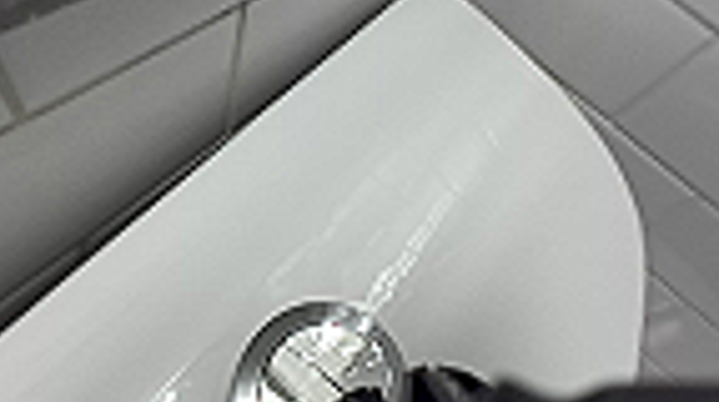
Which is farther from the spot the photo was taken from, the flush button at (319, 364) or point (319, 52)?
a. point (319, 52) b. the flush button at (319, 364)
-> a
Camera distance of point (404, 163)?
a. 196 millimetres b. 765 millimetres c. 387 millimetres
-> a
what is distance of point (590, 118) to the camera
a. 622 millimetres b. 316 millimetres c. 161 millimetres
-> b
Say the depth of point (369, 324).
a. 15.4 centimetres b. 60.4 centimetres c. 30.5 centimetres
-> a
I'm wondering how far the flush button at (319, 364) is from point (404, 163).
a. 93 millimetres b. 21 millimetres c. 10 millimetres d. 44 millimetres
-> a
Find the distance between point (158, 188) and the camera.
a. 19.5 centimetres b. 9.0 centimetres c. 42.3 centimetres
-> a
